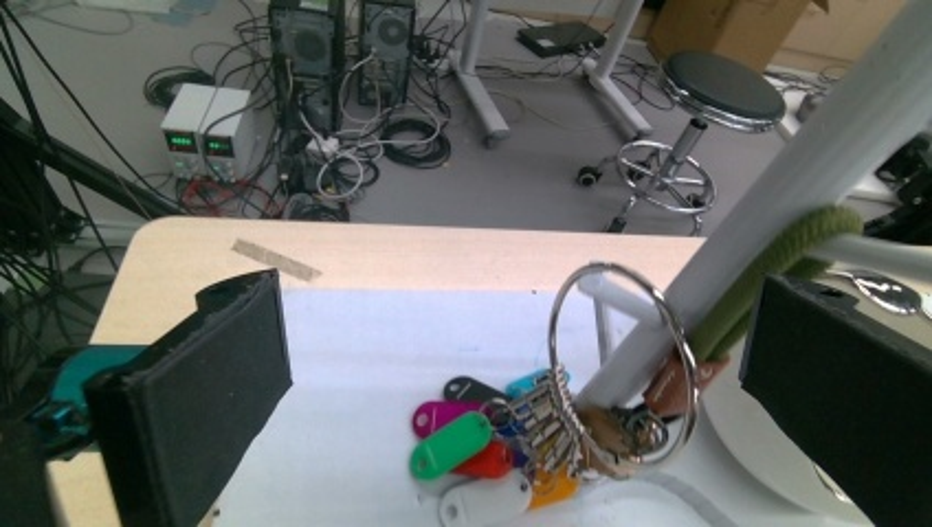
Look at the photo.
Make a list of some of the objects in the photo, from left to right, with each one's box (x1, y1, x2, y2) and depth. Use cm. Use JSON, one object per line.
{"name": "white power supply", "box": [160, 83, 215, 180], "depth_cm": 113.9}
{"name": "white power supply", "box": [200, 88, 255, 180], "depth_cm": 114.2}
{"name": "green key tag", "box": [409, 411, 492, 481], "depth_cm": 25.4}
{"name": "red key tag", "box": [411, 402, 484, 439], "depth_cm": 27.2}
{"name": "red key tag", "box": [453, 441, 512, 479], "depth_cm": 25.0}
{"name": "black round stool", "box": [576, 51, 785, 235], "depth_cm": 113.3}
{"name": "cardboard box", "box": [646, 0, 809, 72], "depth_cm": 187.6}
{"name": "green rope", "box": [690, 206, 864, 362], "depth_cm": 15.2}
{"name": "white plate", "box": [703, 345, 870, 525], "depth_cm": 24.6}
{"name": "cardboard box", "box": [774, 0, 906, 72], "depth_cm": 242.9}
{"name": "metal spoon", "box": [826, 270, 923, 314], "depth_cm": 24.5}

